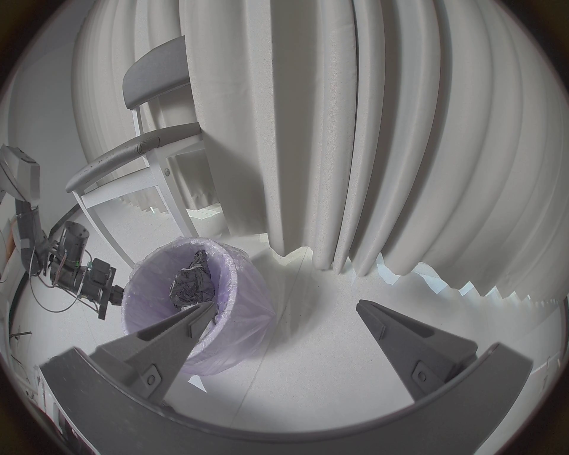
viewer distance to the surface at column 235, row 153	40.0 cm
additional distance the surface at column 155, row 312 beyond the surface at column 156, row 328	17.0 cm
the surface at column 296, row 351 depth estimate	31.9 cm
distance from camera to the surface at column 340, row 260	42.0 cm
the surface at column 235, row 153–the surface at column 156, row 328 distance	44.4 cm
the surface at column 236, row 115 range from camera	33.2 cm
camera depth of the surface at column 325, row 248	41.8 cm
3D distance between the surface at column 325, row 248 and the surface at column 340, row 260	6.0 cm
